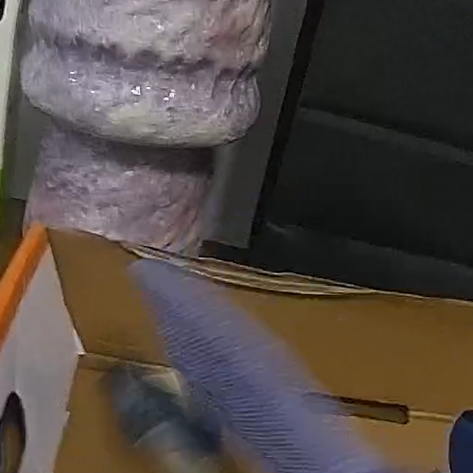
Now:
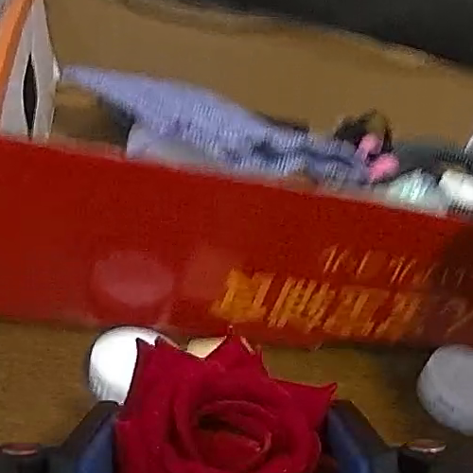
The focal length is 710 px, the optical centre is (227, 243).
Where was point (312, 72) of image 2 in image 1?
[415, 344]
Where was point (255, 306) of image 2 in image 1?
out of view
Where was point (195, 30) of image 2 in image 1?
[259, 299]
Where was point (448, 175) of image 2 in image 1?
out of view
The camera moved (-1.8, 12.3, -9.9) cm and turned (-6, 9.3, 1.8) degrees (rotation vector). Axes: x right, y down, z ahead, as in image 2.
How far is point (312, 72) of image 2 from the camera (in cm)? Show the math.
Match in image 1: (415, 344)
Lens distortion: too large to triangulate
Depth by eye ≈ 45.1 cm
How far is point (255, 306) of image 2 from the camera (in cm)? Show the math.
Match in image 1: out of view, so can't triangulate
Depth by eye ≈ 25.0 cm
